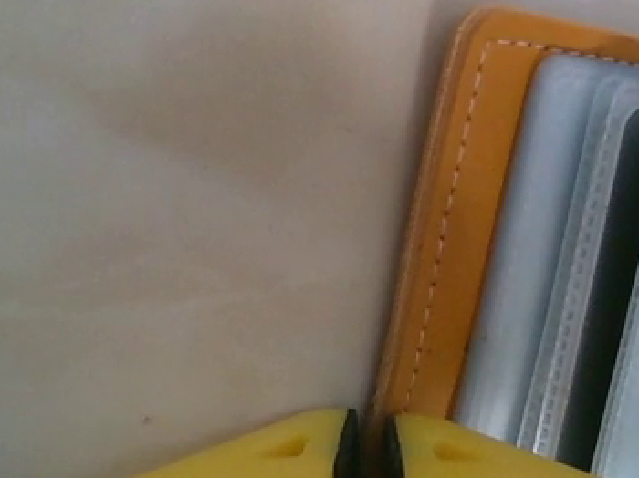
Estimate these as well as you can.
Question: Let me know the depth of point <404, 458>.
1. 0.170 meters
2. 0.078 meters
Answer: 2

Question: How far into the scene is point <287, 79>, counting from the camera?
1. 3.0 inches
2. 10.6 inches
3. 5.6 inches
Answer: 1

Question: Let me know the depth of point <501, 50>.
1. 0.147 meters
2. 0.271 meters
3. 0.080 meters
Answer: 3

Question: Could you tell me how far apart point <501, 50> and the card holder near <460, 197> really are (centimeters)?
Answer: 1.8 centimeters

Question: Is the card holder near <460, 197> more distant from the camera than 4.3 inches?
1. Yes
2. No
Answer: 2

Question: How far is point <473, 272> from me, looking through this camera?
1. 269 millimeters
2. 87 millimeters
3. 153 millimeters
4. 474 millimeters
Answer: 2

